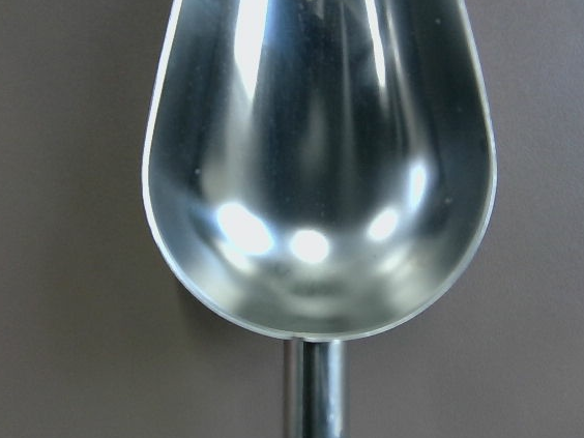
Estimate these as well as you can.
<question>I'd like to know the distance between the point at column 388, row 332 and the point at column 334, row 121. Measure in centimeters. Round it. Number only.</question>
<answer>8</answer>
<question>Could you check which is nearer to the camera, the point at column 576, row 311 or the point at column 373, row 186?</question>
<answer>point at column 373, row 186</answer>
<question>Is it more than 10 cm from the camera to the point at column 334, row 121? Write 1 for yes and 0 for no.</question>
<answer>1</answer>
